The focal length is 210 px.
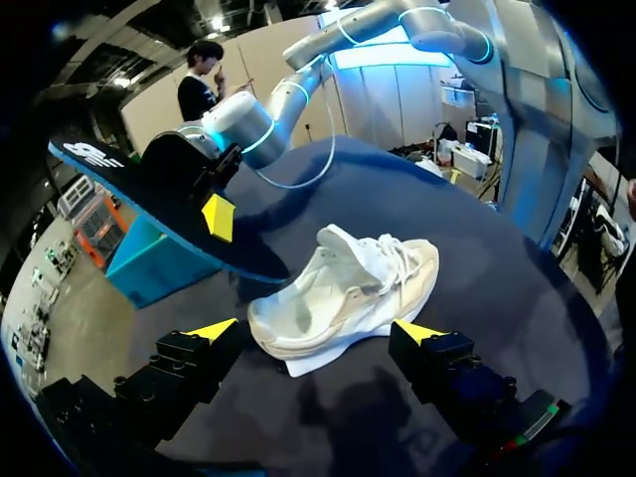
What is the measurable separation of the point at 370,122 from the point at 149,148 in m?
2.39

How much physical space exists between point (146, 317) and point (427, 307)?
0.61m

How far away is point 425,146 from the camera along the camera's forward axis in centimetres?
233.9

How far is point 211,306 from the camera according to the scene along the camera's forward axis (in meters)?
0.37

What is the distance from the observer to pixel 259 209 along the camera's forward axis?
1.971ft

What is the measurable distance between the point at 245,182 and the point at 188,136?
0.57m

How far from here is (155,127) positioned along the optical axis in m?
1.60

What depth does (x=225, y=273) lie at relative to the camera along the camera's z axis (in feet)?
1.42

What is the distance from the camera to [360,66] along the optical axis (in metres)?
1.36

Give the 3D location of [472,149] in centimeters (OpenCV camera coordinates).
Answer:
(181.9, -109.3, 175.8)

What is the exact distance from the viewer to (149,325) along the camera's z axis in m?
0.36

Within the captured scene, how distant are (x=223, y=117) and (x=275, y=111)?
0.13m

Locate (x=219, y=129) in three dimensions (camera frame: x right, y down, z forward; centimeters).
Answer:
(-16.2, -19.0, 28.6)

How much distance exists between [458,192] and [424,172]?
0.14 m

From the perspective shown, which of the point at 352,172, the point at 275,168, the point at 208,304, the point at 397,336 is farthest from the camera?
the point at 275,168

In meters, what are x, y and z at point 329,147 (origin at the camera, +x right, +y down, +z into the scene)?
(0.060, -0.432, 0.877)

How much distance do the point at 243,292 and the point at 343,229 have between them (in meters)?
0.24

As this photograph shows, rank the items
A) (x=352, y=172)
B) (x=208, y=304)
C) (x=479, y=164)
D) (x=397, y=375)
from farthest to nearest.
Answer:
(x=479, y=164) > (x=352, y=172) > (x=208, y=304) > (x=397, y=375)

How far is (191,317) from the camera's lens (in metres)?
0.36

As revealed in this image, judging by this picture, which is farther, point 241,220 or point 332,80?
point 332,80

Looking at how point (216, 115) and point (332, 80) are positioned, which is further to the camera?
point (332, 80)

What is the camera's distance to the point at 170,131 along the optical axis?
0.17 metres

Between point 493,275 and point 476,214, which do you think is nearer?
point 493,275
